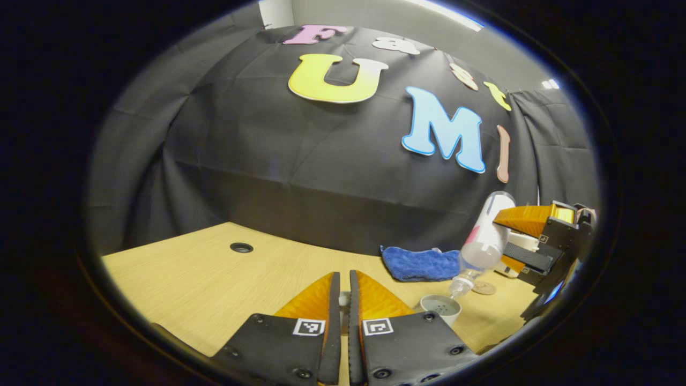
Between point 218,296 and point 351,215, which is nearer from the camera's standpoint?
point 218,296

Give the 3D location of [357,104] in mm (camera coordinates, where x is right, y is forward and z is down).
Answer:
(47, 487, -345)

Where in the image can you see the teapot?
(441, 307)

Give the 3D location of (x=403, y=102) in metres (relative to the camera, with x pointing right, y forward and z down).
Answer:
(0.216, 0.500, -0.385)

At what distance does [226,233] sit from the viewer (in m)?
0.41

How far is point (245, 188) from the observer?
0.47 m

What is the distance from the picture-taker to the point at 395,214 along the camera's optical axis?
512mm

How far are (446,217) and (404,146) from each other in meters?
0.32

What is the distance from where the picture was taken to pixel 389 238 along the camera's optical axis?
1.720 feet

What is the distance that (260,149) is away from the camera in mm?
463

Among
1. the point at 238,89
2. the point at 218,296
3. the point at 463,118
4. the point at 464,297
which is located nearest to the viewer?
the point at 218,296

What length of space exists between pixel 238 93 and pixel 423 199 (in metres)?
0.79

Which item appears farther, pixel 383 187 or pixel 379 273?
pixel 383 187

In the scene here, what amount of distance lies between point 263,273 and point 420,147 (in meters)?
0.59

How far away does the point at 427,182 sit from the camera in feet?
1.68

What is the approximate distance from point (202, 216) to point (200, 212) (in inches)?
0.69

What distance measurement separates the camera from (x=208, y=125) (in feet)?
1.43

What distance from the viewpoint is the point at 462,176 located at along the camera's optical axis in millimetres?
518
